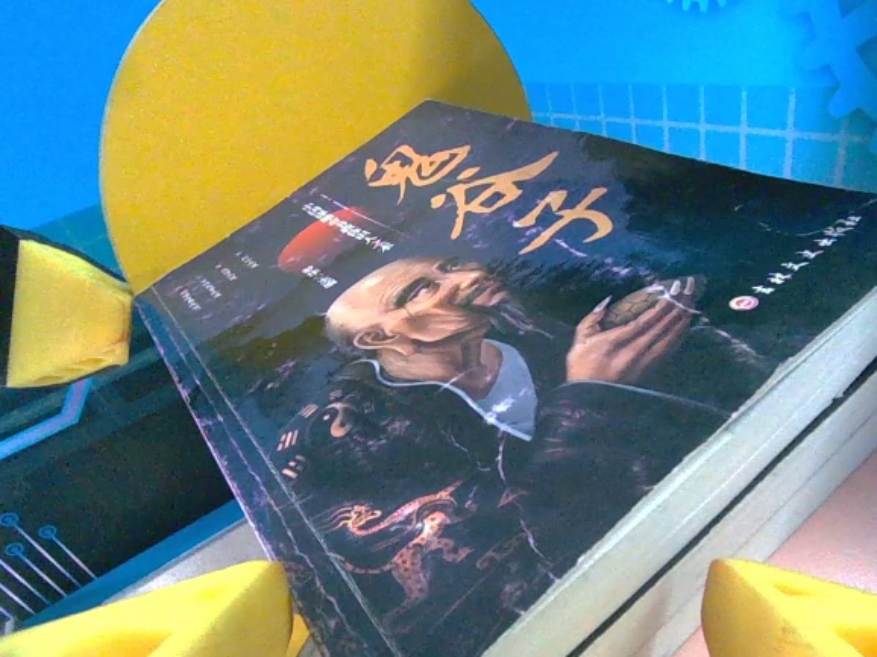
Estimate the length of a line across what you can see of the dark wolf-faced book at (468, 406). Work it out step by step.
True size ~ 14.7 cm
Endpoints: (264, 544), (800, 184)
Apparent size = sqrt((800 - 264)**2 + (544 - 184)**2) = 646 px
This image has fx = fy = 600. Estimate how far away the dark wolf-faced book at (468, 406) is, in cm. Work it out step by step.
Distance = focal length * true size / apparent size = 600 * 14.7 / 646 = 13.7 cm
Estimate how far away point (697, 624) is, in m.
0.123
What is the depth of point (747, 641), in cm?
7.9
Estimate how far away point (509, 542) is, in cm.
9.9
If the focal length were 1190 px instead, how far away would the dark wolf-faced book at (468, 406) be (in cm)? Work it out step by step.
Distance = focal length * true size / apparent size = 1190 * 14.7 / 646 = 27.1 cm
